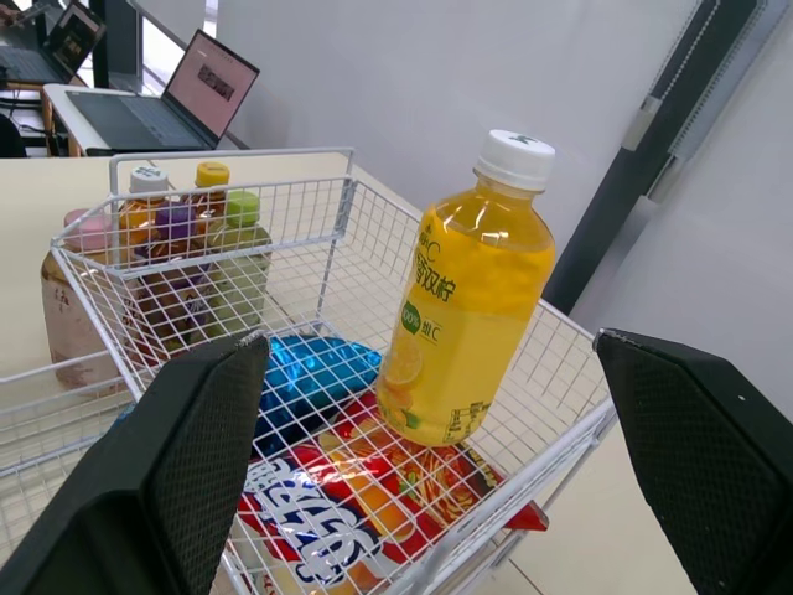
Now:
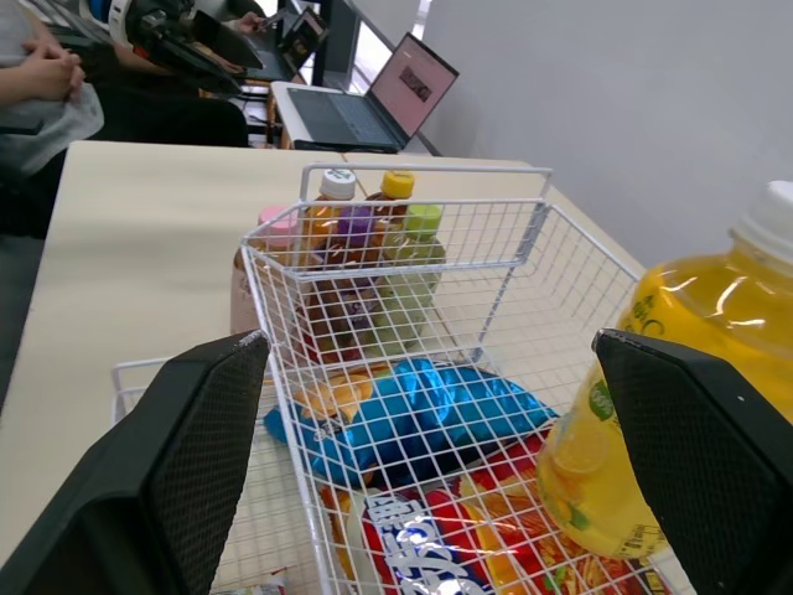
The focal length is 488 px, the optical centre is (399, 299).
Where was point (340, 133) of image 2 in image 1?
[140, 137]
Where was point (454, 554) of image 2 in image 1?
[321, 489]
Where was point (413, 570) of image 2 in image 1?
[287, 516]
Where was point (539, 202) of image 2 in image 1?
[346, 178]
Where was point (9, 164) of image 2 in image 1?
out of view
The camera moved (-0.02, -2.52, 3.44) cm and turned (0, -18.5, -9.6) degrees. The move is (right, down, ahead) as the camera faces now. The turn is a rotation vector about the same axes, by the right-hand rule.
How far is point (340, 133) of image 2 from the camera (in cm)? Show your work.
Same point in image 1: (140, 137)
Lens distortion: small
Corrected for the turn = (140, 137) rotated by (0, 18.5, 9.6) degrees = (344, 128)
Parallax in y = 128 - 133 = -5 px, too small to triangulate
Depth by eye ≈ 108.5 cm
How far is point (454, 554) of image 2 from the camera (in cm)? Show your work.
Same point in image 1: (321, 489)
Lens distortion: small
Corrected for the turn = (321, 489) rotated by (0, 18.5, 9.6) degrees = (449, 485)
Parallax in y = 485 - 554 = -69 px
Pixels from centre = 485 - 299 = 186 px
Depth = (focal length × move down - pixels from centre × move ahead) / parallax = (488 × (-2.52) - 186 × 3.44) / (-69) = (-1229.76 - 639.84) / (-69) = -1869.6 / (-69) = 27.1 cm
